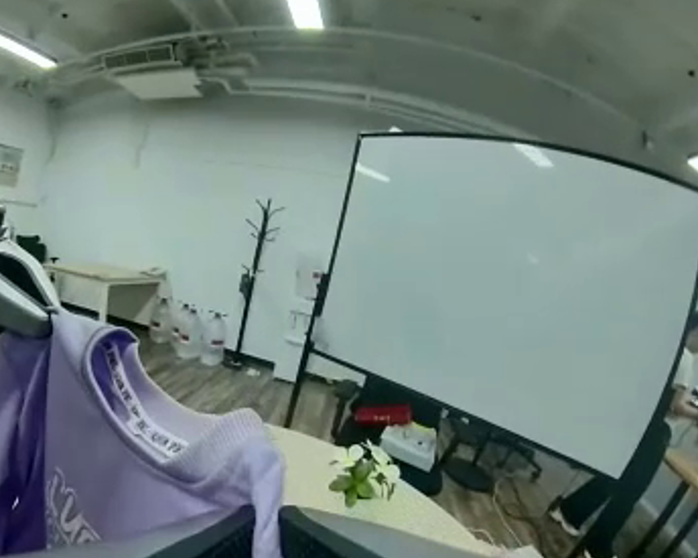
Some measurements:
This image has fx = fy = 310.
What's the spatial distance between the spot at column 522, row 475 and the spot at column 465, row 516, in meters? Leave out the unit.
1.063
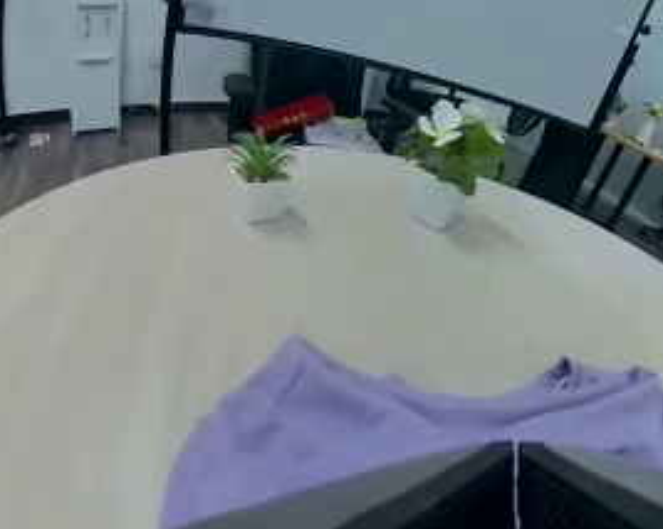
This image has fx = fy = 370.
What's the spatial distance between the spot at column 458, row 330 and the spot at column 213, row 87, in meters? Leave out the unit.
2.818
